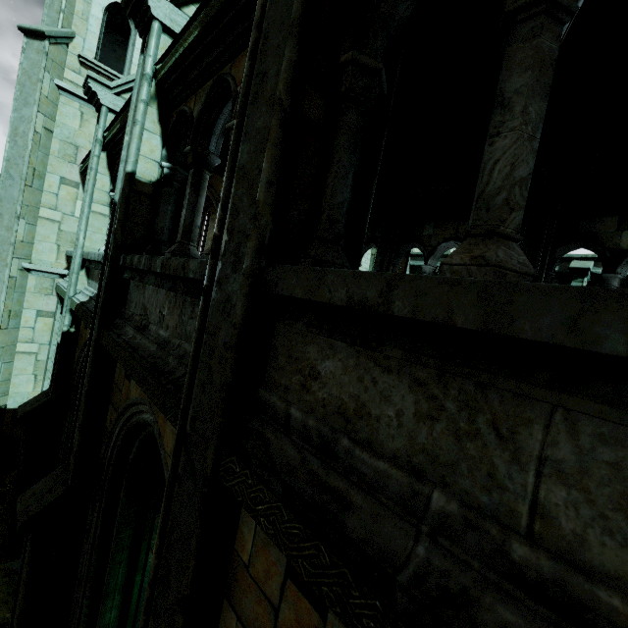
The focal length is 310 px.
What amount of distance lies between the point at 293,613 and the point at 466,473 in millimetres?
1145

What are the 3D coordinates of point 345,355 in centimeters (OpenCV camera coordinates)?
(14, 19, 140)

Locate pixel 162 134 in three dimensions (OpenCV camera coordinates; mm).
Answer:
(-1967, -2324, 4074)

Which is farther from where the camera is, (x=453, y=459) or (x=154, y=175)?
(x=154, y=175)

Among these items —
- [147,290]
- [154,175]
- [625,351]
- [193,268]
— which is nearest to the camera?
[625,351]

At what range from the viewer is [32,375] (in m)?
8.68

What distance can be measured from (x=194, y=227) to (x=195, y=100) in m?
1.43

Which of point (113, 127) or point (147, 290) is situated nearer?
point (147, 290)

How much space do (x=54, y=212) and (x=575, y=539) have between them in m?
11.3

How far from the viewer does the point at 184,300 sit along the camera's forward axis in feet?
9.03

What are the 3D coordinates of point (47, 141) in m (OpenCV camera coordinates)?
(-6.87, -4.44, 8.09)

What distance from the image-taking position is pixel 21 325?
8.36 meters

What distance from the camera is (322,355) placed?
59.1 inches

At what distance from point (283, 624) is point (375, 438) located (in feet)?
3.56

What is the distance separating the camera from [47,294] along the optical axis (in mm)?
8625

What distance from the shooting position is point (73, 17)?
811 centimetres

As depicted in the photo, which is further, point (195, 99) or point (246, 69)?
point (195, 99)

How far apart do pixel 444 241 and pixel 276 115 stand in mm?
6448

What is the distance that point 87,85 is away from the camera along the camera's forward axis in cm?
591

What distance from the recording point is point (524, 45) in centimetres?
118

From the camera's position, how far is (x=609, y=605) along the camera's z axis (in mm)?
716

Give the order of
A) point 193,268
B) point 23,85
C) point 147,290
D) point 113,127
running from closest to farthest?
point 193,268 < point 147,290 < point 113,127 < point 23,85

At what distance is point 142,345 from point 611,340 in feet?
10.9
